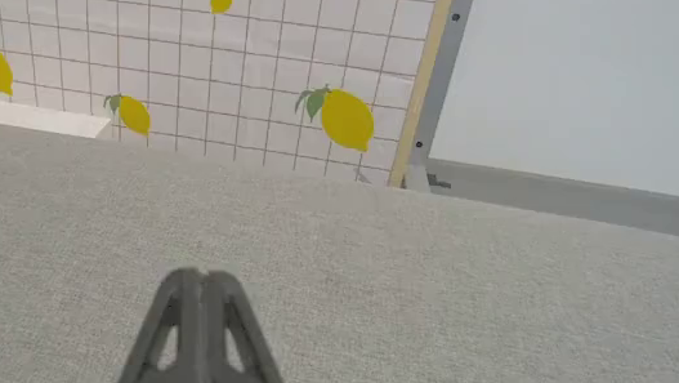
What's the camera's distance to the surface at column 534, row 53? In millimeters, please. Leave out the unit.
1110
In this picture, how far from the camera is the surface at column 340, row 182? In millimeters, please. Leave out the unit.
480
Between the surface at column 579, row 268 and the surface at column 552, row 159, which is nearer the lens?
surface at column 579, row 268
What distance separates the surface at column 631, row 102 from the camera? In millimeters, please. Leave out the unit.
1145
Please compute the straight-line distance between the surface at column 579, row 268 and the surface at column 631, row 102. In millimeters, please. Leave out the unit.
803
From where this photo was taken, how far away is the surface at column 433, row 98? In millimeters, please. Leave out the unit.
1141
